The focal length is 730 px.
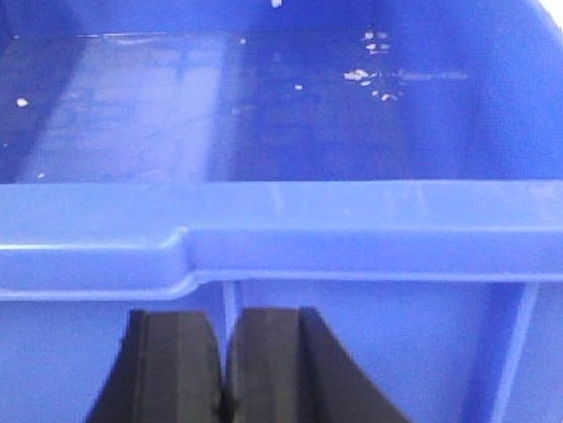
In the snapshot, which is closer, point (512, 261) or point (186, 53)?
point (512, 261)

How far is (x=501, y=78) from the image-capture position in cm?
27.1

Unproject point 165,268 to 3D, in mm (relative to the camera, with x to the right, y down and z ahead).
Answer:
(-23, 11, 143)

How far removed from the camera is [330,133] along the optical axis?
49.0cm

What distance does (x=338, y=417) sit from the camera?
84mm

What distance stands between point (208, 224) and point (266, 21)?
19.53 inches

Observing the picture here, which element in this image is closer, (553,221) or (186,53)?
(553,221)

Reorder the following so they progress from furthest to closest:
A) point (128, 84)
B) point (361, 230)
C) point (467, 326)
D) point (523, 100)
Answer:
point (128, 84) → point (523, 100) → point (467, 326) → point (361, 230)

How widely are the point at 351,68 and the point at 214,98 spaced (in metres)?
0.110

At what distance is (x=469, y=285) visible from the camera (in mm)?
174

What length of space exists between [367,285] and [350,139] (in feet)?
1.046

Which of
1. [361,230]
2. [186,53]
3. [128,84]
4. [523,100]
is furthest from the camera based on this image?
[186,53]

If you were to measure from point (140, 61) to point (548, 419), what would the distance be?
44.9 cm

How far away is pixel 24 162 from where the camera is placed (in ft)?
1.531

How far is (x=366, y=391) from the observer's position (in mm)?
91

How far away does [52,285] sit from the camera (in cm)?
14.5

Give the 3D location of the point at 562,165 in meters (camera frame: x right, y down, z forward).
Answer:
(0.081, -0.013, 0.218)

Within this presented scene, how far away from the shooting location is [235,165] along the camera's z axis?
0.462 meters

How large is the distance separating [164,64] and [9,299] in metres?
0.447

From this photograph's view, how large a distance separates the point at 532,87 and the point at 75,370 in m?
0.164

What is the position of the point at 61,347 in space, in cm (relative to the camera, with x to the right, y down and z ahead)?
(-5.3, 3.3, 17.5)

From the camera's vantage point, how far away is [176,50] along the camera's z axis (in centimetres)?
59.0
